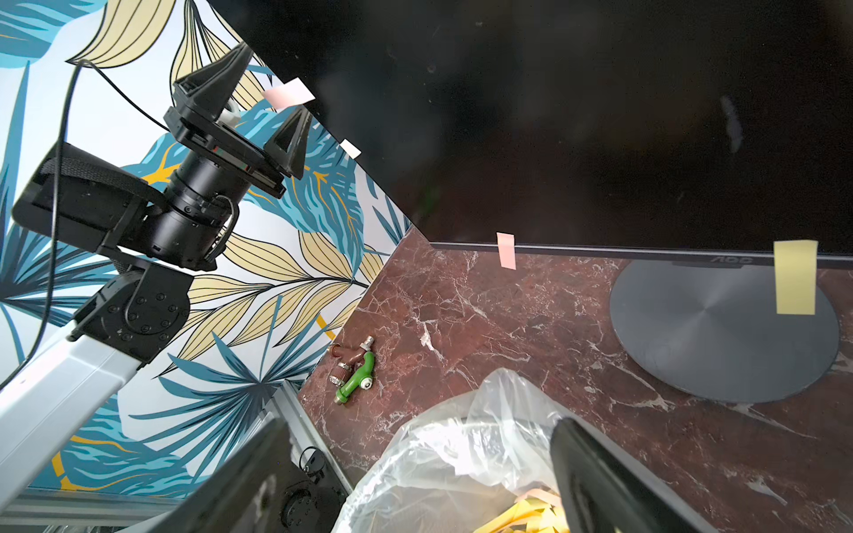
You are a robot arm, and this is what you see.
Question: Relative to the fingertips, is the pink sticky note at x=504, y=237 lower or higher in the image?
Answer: higher

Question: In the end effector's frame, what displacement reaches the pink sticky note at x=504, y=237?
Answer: right 9.7 cm, down 4.4 cm, forward 26.1 cm

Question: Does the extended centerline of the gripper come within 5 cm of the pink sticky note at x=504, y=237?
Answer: no

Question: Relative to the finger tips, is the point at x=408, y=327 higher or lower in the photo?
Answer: higher

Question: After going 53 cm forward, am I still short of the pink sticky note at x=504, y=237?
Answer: no

